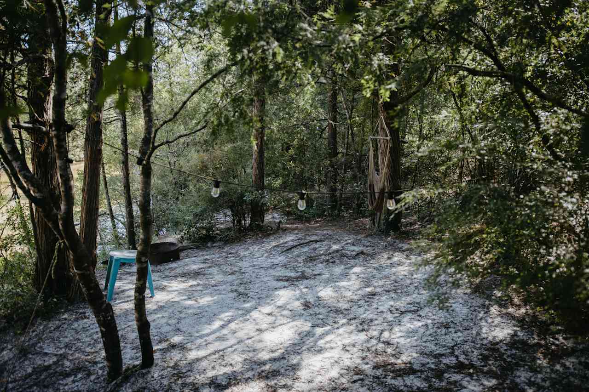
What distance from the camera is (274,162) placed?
9.02 metres

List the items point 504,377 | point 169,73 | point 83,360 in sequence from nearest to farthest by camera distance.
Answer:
1. point 504,377
2. point 83,360
3. point 169,73

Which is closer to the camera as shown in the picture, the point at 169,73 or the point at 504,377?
the point at 504,377

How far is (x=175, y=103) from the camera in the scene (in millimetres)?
10961

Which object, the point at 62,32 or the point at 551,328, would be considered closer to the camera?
the point at 62,32

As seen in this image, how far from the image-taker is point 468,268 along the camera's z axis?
218 centimetres

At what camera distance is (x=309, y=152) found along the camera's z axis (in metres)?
8.86

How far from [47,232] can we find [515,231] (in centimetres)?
362

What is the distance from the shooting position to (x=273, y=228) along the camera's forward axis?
744cm

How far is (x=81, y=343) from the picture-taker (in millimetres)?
2936

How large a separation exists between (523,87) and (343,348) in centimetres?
211

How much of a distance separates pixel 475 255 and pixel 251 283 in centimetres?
262

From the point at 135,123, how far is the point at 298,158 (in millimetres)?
5510

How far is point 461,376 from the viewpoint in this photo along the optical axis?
231 centimetres

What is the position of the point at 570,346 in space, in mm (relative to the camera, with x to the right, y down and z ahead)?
(1777, 972, 2510)

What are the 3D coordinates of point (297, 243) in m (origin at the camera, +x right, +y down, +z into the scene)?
(0.05, 0.70, 5.77)

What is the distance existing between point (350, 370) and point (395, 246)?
9.81 ft

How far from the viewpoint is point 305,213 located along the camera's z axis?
853 cm

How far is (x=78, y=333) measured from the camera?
3.09 metres

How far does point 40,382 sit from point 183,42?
91.5 inches

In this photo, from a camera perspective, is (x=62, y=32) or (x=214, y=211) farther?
(x=214, y=211)

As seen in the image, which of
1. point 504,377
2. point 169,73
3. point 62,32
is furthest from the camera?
point 169,73

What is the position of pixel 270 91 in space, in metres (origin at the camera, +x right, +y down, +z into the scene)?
(-0.12, -0.54, 1.99)
